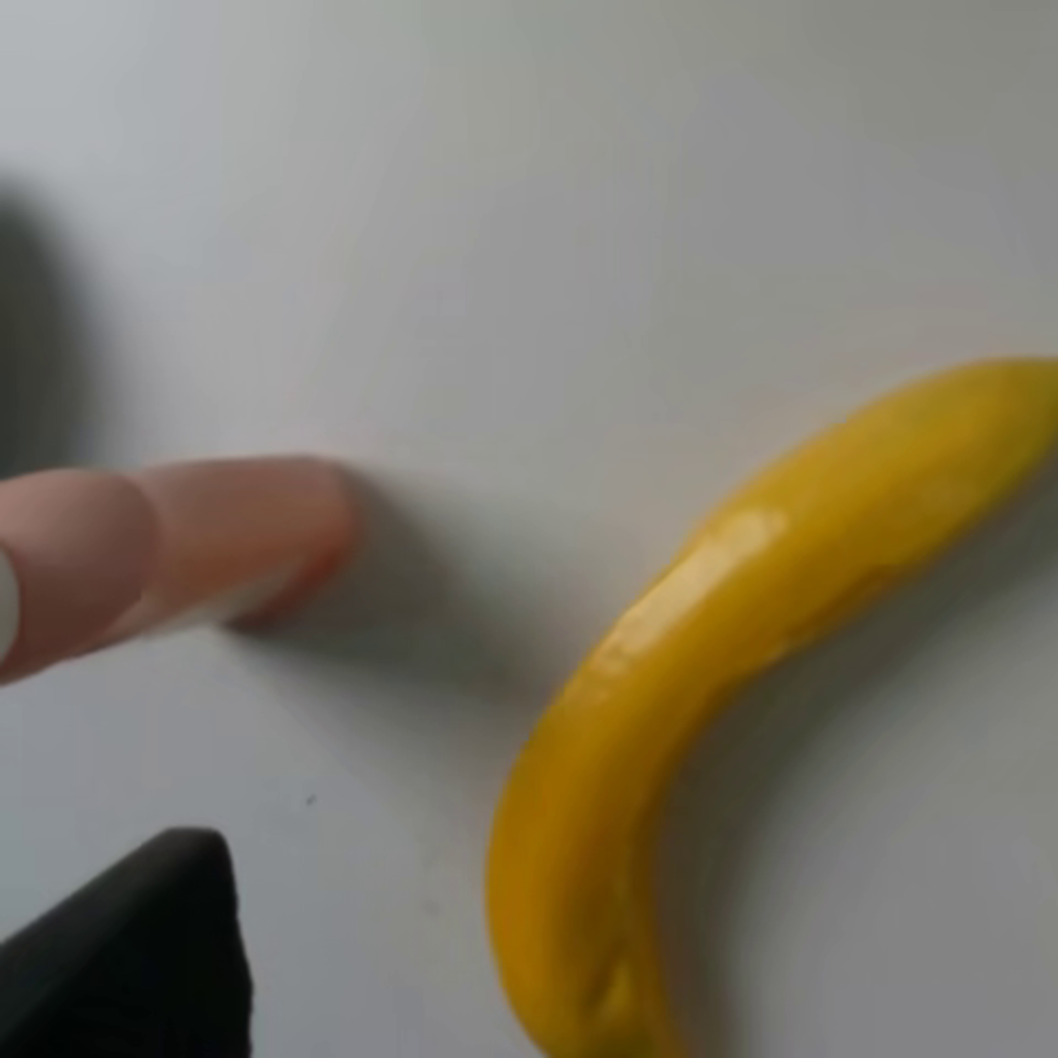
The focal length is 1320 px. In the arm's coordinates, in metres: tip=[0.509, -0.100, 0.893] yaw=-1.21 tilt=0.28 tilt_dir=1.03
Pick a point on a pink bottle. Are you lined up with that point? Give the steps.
Pink bottle: at (175, 554)
Where the gripper would land: (854, 567)
Offset right in the image ≈ -0.119 m
Offset up in the image ≈ 0.007 m
Image right, in the arm's axes = (cos(yaw), sin(yaw)) = (cos(-1.21), sin(-1.21)) = (0.353, -0.936)
Image up, in the arm's axes = (-sin(yaw), cos(yaw)) = (0.936, 0.353)
Move = offset right * image right + offset up * image up = -0.119 * (0.353, -0.936) + 0.007 * (0.936, 0.353) = (-0.035, 0.114) m
Goal = tip + move = (0.509, -0.100) + (-0.035, 0.114) = (0.474, 0.014) m
Distance to move = sqrt((-0.035)^2 + 0.114^2) = 0.119 m
Lined up (within 0.02 m)? 0.119 >= 0.02, so no
